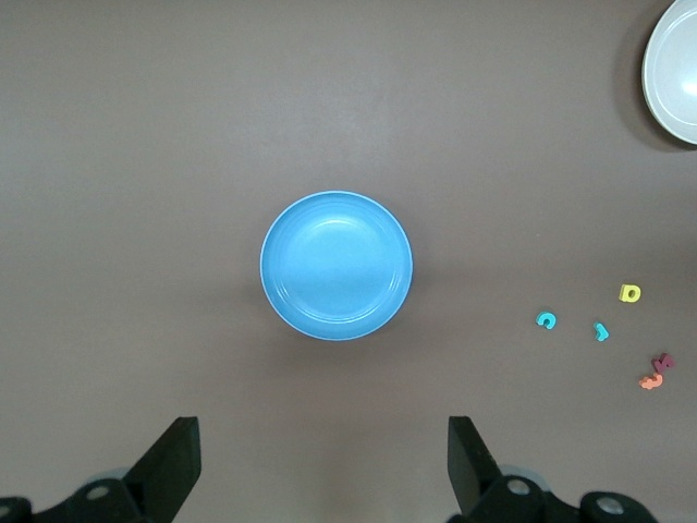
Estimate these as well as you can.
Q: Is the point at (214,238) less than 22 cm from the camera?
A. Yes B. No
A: B
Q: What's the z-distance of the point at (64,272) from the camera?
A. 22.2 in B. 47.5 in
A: A
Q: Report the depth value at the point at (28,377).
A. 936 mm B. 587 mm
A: B
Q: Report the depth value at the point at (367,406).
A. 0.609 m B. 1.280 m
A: A
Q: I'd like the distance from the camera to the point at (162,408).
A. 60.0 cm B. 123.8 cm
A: A
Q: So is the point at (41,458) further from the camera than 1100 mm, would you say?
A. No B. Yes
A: A
